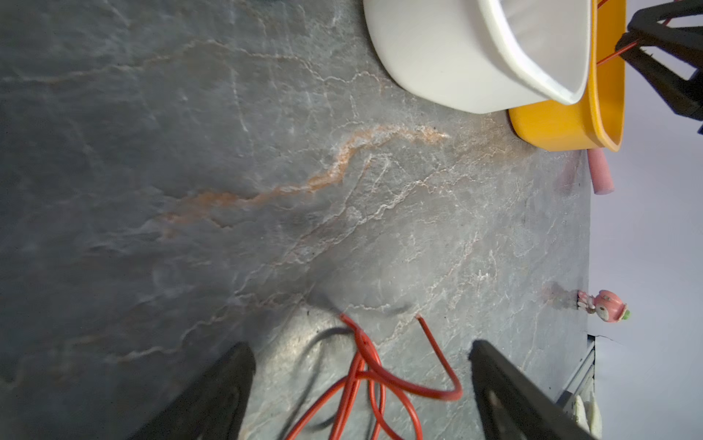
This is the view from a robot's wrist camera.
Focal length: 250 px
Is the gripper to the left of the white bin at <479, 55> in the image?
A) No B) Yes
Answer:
B
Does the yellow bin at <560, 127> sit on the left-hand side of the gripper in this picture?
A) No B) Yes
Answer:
A
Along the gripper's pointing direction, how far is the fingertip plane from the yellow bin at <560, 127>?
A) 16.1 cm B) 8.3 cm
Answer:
A
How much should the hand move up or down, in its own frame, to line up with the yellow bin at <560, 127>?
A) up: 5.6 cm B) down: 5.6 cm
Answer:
A
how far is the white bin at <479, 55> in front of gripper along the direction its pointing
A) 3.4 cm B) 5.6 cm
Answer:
B
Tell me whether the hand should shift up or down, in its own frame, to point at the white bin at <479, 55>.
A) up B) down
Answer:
A
